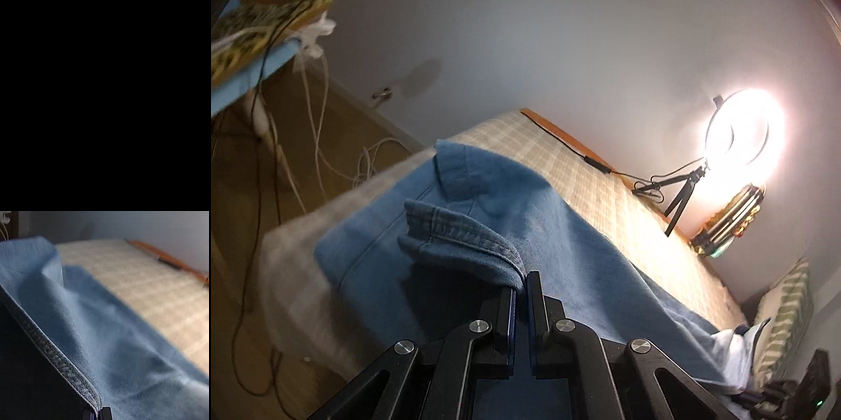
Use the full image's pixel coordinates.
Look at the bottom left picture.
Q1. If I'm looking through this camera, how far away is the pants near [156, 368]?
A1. 22.7 cm

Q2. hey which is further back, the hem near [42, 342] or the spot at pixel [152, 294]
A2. the spot at pixel [152, 294]

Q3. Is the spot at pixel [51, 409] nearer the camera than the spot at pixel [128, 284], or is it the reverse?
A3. the spot at pixel [51, 409]

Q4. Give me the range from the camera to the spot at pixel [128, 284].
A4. 43.4 cm

